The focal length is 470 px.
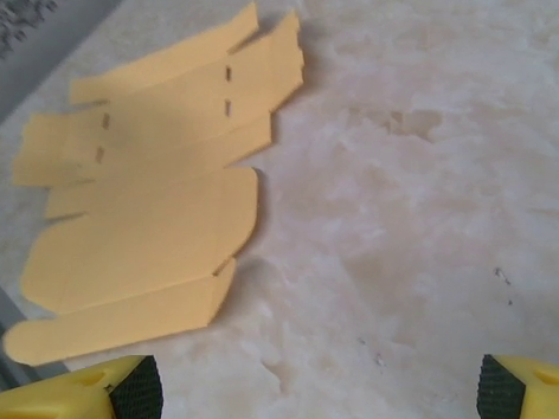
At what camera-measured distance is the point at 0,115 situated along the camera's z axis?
2.149 ft

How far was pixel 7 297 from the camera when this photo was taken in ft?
1.40

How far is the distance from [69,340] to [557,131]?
0.36m

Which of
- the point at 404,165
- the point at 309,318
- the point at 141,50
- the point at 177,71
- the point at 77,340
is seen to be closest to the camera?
the point at 309,318

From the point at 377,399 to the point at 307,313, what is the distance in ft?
0.22

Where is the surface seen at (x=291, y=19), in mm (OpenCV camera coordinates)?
(11, -170, 413)

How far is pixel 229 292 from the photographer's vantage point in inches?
12.60

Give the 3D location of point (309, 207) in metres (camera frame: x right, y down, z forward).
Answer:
(0.022, -0.001, 0.329)

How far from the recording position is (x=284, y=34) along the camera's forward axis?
16.33 inches

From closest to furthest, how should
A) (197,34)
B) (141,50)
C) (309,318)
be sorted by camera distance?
(309,318) < (197,34) < (141,50)

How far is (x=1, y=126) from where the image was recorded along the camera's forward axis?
2.007 feet

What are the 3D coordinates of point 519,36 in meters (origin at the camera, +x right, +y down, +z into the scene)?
(0.177, -0.128, 0.326)

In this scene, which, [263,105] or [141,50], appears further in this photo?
[141,50]

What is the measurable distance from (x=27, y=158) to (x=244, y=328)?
0.32 meters

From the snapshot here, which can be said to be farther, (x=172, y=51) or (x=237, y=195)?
(x=172, y=51)

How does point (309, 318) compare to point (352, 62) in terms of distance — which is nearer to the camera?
point (309, 318)

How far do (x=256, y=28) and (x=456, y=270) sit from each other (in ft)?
0.98

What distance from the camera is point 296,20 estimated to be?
407 mm

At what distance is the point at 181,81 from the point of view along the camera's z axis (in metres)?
0.48

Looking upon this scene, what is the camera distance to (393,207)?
299mm

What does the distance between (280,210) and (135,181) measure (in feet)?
0.52

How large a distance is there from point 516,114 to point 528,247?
0.10m

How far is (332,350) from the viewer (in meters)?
0.27
